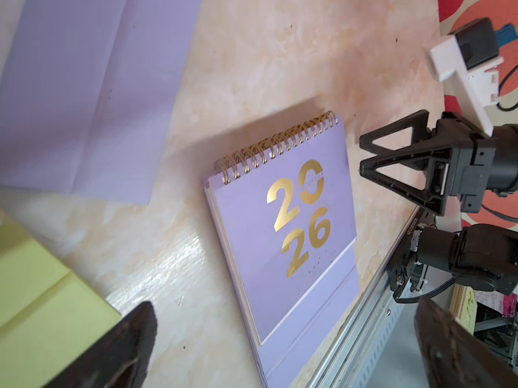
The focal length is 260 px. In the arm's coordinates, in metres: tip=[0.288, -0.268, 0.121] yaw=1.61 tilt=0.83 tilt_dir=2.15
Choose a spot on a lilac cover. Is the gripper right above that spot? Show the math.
Lilac cover: pixel (78, 126)
Spot straight below the gripper: (174, 236)
Offset right in the image ≈ -0.047 m
Offset up in the image ≈ 0.067 m
Image right, in the arm's axes = (cos(yaw), sin(yaw)) = (cos(1.61), sin(1.61)) = (-0.039, 0.999)
Image up, in the arm's axes = (-sin(yaw), cos(yaw)) = (-0.999, -0.039)
Move = offset right × image right + offset up × image up = -0.047 × (-0.039, 0.999) + 0.067 × (-0.999, -0.039) = (-0.065, -0.050) m
Target = tip + move = (0.288, -0.268) + (-0.065, -0.050) = (0.223, -0.318) m
Distance to move = √((-0.065)² + (-0.050)²) = 0.082 m
Lined up (within 0.02 m)? 0.082 ≥ 0.02, so no
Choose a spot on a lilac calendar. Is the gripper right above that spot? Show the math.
Lilac calendar: pixel (279, 188)
Spot straight below the gripper: (174, 236)
Offset right in the image ≈ 0.072 m
Offset up in the image ≈ 0.026 m
Image right, in the arm's axes = (cos(yaw), sin(yaw)) = (cos(1.61), sin(1.61)) = (-0.039, 0.999)
Image up, in the arm's axes = (-sin(yaw), cos(yaw)) = (-0.999, -0.039)
Move = offset right × image right + offset up × image up = 0.072 × (-0.039, 0.999) + 0.026 × (-0.999, -0.039) = (-0.029, 0.071) m
Target = tip + move = (0.288, -0.268) + (-0.029, 0.071) = (0.259, -0.197) m
Distance to move = √((-0.029)² + 0.071²) = 0.077 m
Lined up (within 0.02 m)? 0.077 ≥ 0.02, so no
